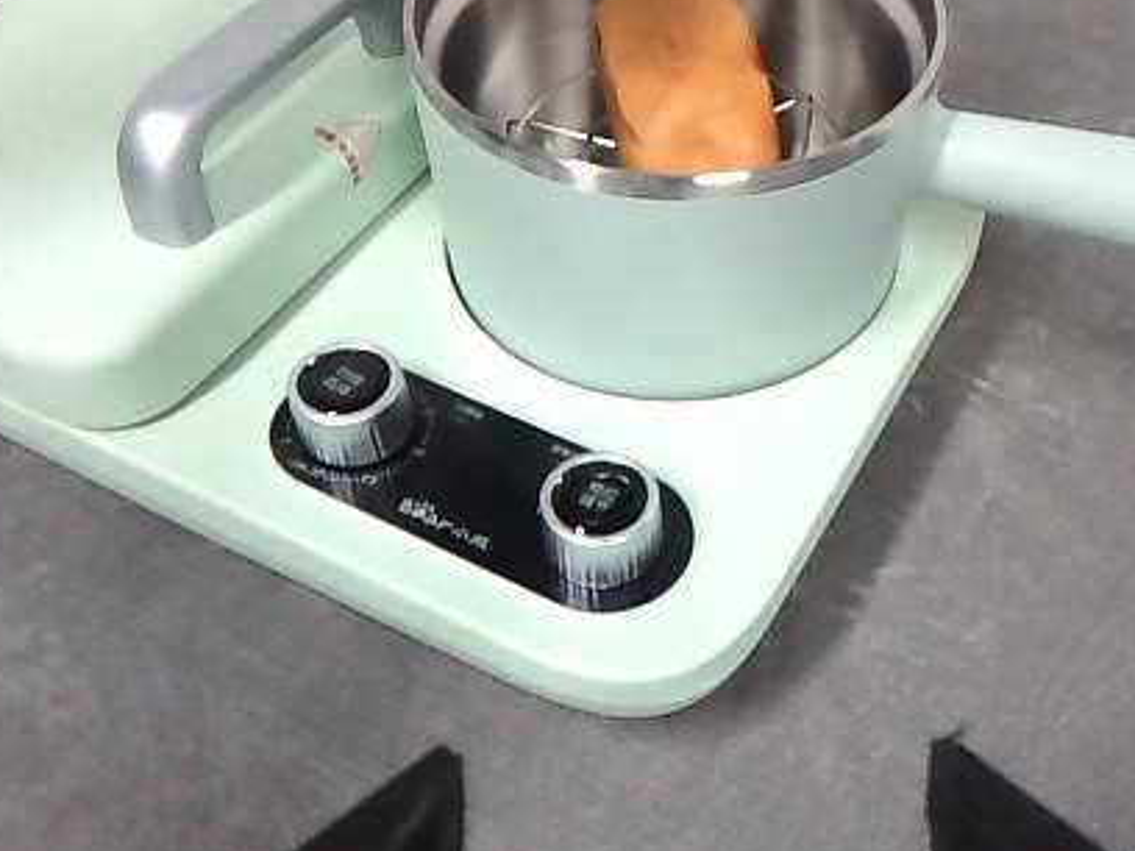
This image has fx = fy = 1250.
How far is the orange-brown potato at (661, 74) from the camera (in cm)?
36.4
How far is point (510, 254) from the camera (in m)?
0.359
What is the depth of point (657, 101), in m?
0.356
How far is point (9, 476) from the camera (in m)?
0.432
